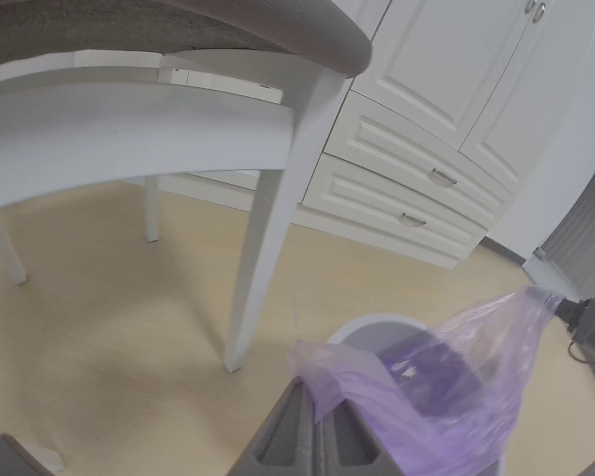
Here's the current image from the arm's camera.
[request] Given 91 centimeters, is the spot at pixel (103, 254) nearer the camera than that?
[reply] yes
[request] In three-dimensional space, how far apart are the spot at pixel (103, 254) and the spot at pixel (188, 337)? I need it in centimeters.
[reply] 29.1 centimeters
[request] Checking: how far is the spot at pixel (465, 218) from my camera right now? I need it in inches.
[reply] 29.4 inches
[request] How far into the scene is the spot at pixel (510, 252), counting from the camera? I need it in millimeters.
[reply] 1584 millimeters
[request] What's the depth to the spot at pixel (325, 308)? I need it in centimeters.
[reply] 52.1 centimeters
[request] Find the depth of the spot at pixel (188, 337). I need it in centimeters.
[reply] 36.1 centimeters
